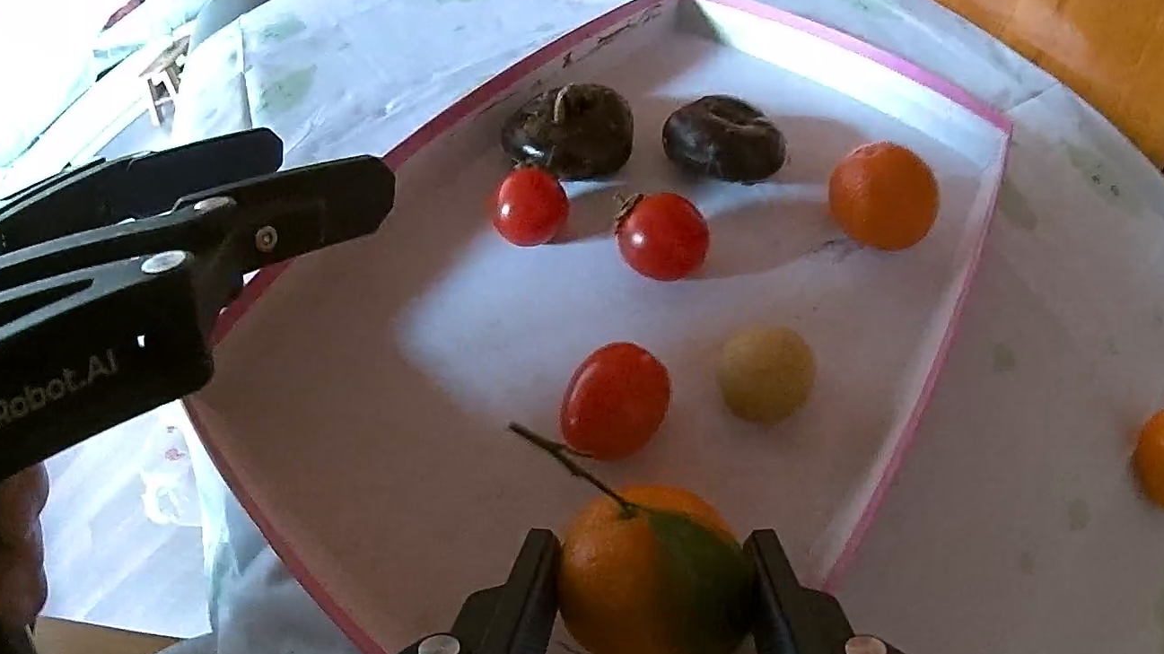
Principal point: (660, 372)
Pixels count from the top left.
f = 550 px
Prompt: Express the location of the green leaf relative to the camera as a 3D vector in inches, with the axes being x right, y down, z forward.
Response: 0.4, 1.2, 3.6

